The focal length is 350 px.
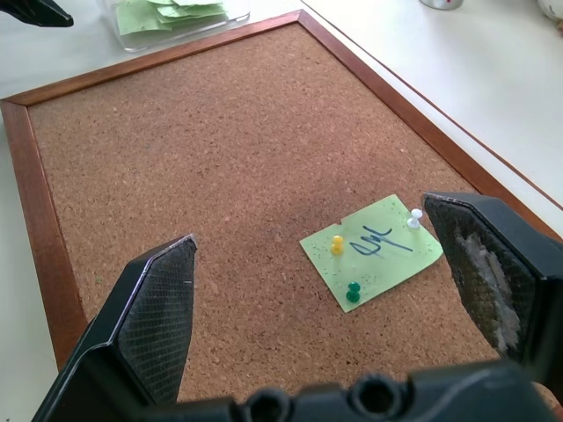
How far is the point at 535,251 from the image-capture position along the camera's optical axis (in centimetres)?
6.2

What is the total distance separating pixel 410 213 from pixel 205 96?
19.0 centimetres

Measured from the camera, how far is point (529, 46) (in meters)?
0.34

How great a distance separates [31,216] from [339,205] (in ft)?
0.67

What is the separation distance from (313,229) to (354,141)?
0.09 metres

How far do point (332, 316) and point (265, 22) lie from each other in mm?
302

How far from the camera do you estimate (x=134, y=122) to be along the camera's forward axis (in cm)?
27.5

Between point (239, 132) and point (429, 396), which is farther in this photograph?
point (239, 132)

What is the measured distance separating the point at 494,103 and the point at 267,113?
194 millimetres

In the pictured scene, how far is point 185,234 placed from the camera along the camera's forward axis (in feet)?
0.73

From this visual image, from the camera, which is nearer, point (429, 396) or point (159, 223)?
point (429, 396)

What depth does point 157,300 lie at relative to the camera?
0.248ft

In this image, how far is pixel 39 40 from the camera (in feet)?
1.11

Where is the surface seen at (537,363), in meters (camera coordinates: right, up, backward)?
(0.047, -0.028, -0.062)

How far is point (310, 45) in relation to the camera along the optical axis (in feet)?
1.10

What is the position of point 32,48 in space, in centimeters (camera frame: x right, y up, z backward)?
(-23.6, 15.7, -33.0)

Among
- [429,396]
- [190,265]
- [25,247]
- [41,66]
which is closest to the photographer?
[429,396]

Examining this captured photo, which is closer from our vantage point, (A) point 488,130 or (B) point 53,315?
(B) point 53,315

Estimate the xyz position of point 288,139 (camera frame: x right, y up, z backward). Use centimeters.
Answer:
(0.8, 5.5, -26.9)

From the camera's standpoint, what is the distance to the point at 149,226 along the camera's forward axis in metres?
0.23

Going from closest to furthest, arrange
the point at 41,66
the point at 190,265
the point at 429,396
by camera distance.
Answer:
the point at 429,396
the point at 190,265
the point at 41,66

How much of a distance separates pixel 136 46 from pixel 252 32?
0.11 meters

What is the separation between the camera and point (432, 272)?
211mm
